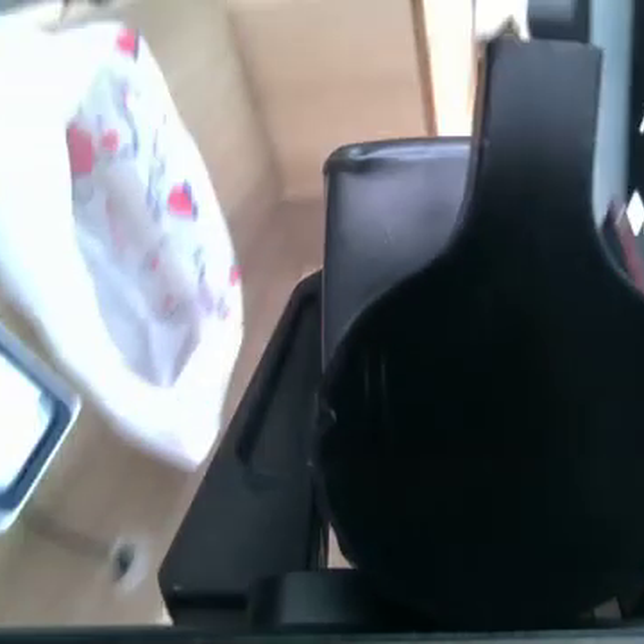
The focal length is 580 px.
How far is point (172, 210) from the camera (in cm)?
51.3
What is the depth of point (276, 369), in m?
0.096
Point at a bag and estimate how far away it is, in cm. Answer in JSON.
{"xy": [58, 144], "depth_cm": 36.2}
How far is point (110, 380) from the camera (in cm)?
44.1
